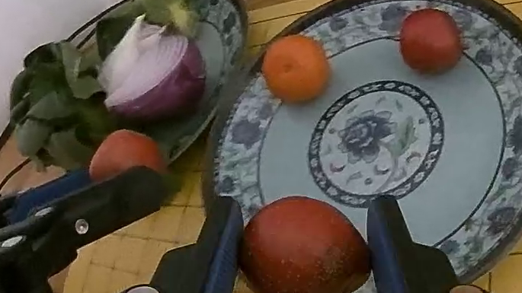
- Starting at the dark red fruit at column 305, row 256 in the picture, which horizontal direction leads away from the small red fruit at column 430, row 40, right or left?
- left
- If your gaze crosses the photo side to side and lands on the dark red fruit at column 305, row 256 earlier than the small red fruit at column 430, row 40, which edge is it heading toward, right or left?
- right
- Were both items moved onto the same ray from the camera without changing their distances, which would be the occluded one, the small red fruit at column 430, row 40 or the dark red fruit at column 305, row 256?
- the small red fruit
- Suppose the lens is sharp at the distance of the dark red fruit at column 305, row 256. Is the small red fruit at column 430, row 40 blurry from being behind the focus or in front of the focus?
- behind the focus
